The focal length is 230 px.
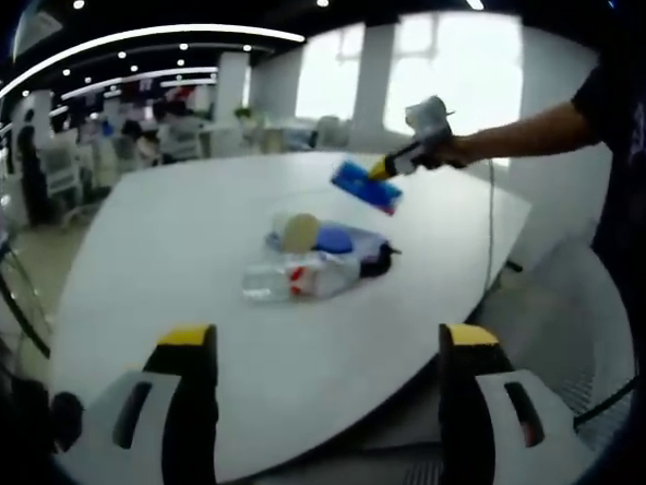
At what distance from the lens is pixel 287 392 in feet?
0.678

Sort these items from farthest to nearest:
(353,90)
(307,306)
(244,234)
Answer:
1. (353,90)
2. (244,234)
3. (307,306)

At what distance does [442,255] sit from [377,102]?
9.983 ft

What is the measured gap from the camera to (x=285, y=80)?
4.267 meters

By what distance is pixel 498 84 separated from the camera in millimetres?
1434

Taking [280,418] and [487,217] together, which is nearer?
[280,418]

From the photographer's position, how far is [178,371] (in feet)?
0.211

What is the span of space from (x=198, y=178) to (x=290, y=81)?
473.1cm

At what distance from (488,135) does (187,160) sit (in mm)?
3265

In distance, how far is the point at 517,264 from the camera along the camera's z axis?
5.957 feet

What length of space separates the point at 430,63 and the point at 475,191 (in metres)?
2.022

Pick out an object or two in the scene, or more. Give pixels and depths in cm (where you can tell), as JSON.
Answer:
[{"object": "clear plastic bottle", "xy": [288, 279]}, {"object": "blue packet", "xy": [366, 186], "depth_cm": 43.4}, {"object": "paper cup", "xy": [299, 234], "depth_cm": 38.6}]

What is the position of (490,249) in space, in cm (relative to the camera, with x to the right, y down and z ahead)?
(47.6, 2.6, 53.5)

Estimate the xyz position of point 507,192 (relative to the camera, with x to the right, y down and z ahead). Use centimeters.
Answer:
(153.3, -38.9, 143.4)

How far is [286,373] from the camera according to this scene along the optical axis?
228 millimetres

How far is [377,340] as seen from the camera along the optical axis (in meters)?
0.281

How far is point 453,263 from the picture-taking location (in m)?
0.456

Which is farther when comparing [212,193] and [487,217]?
[487,217]
